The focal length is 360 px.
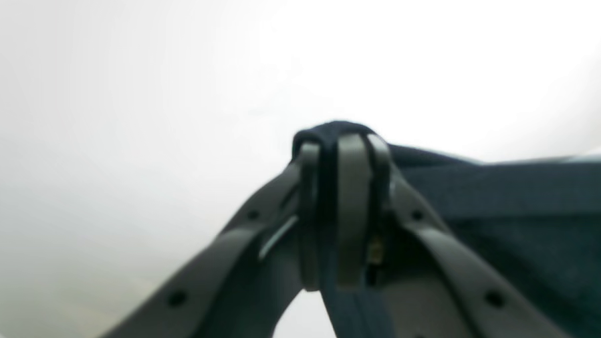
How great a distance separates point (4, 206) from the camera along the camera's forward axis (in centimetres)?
52.5

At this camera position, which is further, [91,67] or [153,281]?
[153,281]

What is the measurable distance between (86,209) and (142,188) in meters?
0.08

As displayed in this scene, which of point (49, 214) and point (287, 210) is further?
point (49, 214)

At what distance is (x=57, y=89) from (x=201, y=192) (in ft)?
0.71

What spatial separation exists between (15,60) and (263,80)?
272mm

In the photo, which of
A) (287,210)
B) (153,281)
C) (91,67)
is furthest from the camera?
(153,281)

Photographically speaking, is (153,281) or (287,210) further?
(153,281)

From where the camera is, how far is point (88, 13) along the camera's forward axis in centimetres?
43.1

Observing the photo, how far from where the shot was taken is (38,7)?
0.42 m

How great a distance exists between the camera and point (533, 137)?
644 mm

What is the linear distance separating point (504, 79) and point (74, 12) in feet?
1.97

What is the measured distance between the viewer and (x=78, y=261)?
1.939ft

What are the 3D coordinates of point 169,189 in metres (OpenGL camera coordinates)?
(-0.189, -0.031, -0.556)

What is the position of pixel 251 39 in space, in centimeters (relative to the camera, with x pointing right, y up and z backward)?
(-6.0, 16.4, -47.7)

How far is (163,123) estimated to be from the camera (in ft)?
1.66

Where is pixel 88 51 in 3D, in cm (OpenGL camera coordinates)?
(-24.0, 13.5, -44.8)

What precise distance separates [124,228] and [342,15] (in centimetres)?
44.4

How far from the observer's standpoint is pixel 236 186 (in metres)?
0.57

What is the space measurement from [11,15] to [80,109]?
0.371ft

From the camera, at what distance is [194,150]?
53.4cm

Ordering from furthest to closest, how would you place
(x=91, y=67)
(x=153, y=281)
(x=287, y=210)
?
(x=153, y=281)
(x=91, y=67)
(x=287, y=210)

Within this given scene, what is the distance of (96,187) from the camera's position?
21.03 inches
